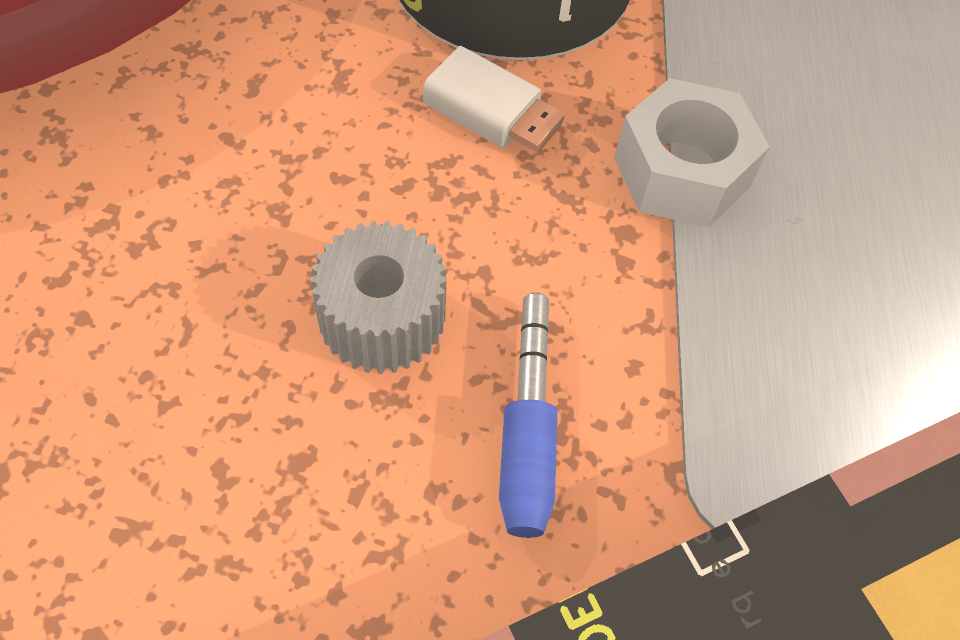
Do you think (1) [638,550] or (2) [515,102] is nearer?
(1) [638,550]

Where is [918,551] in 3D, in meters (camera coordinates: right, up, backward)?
(0.086, -0.045, -0.186)

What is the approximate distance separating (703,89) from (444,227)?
0.077m

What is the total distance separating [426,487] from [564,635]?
50 millimetres

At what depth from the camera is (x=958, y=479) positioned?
0.194m

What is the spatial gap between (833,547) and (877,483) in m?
0.018

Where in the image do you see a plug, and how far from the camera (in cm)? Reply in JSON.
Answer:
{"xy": [491, 101], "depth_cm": 25.4}

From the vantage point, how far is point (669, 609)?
0.585 feet

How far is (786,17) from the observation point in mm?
287

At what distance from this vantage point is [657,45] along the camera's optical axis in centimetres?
28.1

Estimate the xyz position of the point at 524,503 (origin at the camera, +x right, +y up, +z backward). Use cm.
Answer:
(0.9, -3.8, -19.9)

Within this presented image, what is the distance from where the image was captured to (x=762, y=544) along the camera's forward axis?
0.608ft

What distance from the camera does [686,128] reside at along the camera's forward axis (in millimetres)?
255

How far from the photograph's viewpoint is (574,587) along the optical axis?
20.2 cm

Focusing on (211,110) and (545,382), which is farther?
(211,110)

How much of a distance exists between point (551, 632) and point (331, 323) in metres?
0.083

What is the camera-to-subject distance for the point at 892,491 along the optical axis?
19.2cm

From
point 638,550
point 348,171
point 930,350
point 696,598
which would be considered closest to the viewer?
point 696,598
